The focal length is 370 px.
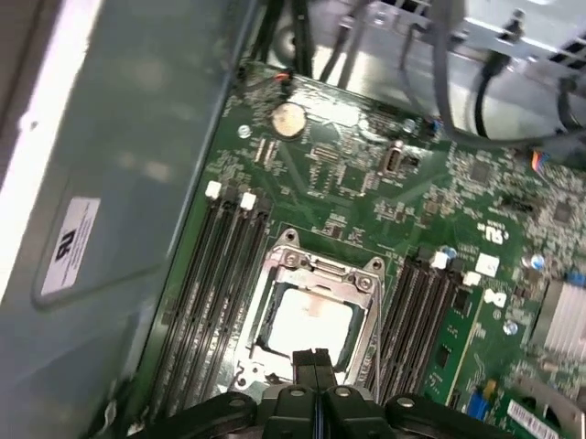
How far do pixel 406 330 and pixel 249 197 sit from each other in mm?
124

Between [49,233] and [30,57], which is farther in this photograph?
[49,233]

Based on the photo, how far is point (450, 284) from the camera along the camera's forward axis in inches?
8.57

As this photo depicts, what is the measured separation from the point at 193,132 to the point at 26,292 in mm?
117

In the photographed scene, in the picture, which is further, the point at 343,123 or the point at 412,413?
the point at 343,123

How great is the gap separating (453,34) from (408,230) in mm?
110

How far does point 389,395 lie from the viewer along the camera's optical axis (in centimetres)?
22.0

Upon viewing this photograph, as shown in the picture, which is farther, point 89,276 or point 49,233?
point 89,276

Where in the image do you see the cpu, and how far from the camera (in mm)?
(307, 324), 214 mm

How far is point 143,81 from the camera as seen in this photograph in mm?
123

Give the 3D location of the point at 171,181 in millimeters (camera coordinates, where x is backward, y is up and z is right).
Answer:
(-181, 21, -60)

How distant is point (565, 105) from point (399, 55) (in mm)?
102

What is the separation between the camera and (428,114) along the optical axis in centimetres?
23.4

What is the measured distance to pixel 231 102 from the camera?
0.724 feet

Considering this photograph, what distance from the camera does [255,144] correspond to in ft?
0.725

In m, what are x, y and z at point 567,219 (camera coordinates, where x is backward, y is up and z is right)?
(-0.225, 0.003, 0.173)

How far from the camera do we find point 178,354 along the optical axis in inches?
8.61

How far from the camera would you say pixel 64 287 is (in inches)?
4.53
